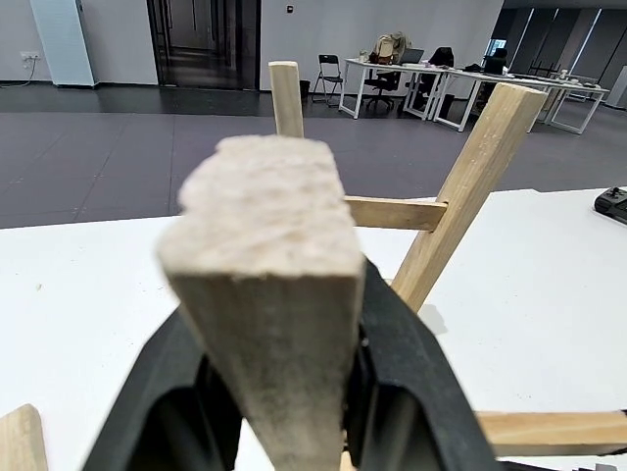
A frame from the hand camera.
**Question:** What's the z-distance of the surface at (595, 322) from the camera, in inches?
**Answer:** The surface at (595, 322) sits about 12.2 in away.

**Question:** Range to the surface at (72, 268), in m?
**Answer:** It's 0.295 m away.

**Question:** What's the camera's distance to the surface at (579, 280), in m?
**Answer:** Estimated at 0.363 m.

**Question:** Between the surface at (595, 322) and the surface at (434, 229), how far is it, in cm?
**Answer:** Best guess: 24.4 cm.

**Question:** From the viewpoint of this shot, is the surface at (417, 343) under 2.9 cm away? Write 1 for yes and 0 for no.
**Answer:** 0

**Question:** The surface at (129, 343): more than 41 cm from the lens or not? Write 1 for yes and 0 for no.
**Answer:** 0

